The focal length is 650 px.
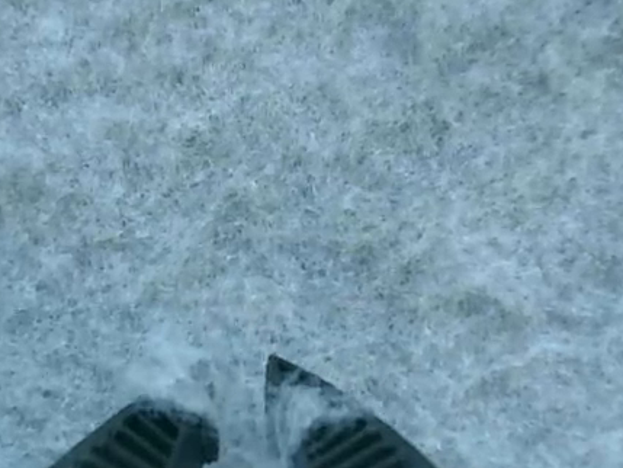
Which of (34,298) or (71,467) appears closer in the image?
(71,467)

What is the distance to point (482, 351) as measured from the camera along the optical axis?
133 millimetres

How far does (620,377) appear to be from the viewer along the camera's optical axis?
13.2 centimetres

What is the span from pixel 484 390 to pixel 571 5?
0.08 metres

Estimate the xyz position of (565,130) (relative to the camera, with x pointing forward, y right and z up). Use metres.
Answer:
(0.139, 0.051, 0.021)

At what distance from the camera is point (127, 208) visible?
13.8cm

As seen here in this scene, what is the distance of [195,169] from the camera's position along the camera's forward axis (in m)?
0.14

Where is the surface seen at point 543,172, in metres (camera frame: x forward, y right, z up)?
(0.138, 0.047, 0.012)

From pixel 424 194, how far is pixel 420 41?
32 mm

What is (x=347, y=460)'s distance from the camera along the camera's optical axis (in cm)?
10.0

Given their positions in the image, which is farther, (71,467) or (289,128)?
(289,128)

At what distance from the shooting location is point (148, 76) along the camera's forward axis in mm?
142

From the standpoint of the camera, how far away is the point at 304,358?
13.3cm

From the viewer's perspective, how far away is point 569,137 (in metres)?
0.14

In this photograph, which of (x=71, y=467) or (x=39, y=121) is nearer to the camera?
(x=71, y=467)

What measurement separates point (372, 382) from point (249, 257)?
0.04 meters

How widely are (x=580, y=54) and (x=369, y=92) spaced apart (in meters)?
0.04

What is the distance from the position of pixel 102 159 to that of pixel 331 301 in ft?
0.19

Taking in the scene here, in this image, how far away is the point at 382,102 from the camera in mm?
141

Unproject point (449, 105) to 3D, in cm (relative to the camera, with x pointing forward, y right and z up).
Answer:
(14.1, 2.8, 2.6)
